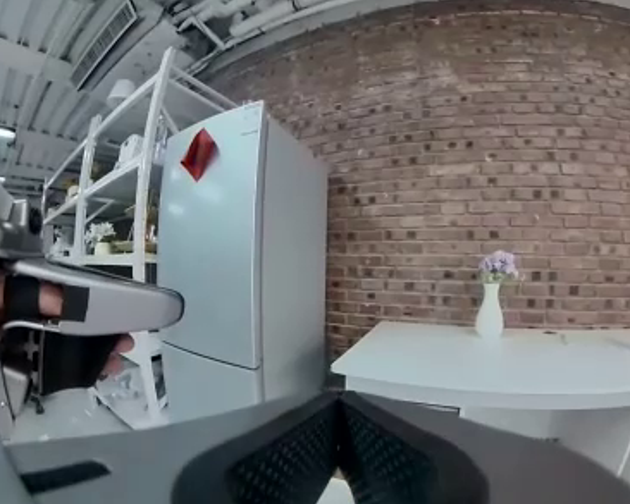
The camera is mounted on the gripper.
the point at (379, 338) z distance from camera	89 cm
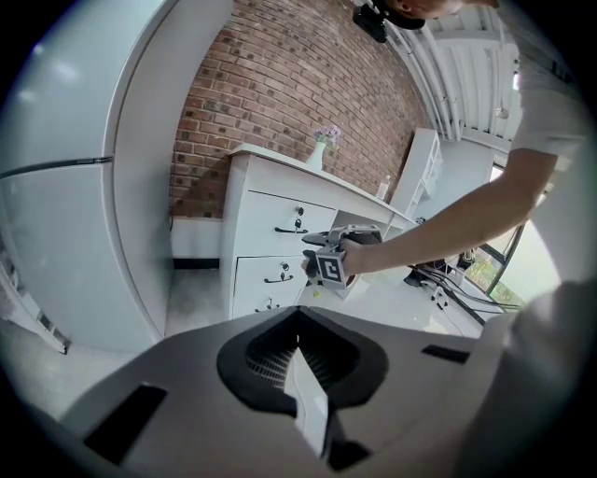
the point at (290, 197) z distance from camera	36 cm
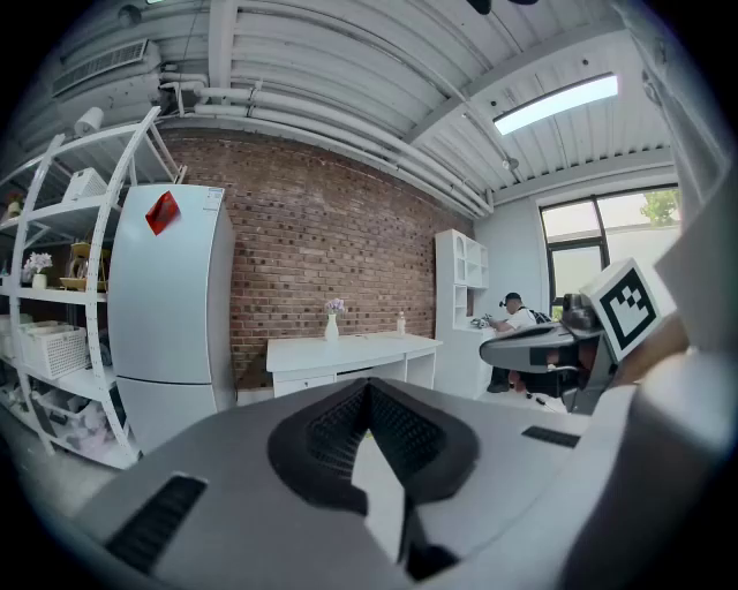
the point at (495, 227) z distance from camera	245 cm
